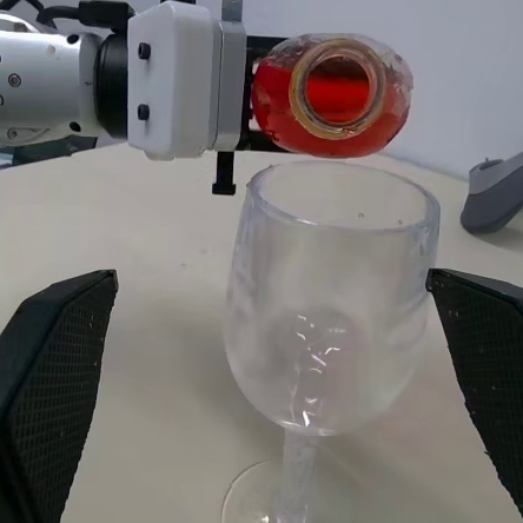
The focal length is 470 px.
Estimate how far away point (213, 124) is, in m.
0.184
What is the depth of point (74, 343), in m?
0.077
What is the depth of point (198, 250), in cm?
45.1
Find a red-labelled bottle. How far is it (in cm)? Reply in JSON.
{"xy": [330, 98], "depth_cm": 16.2}
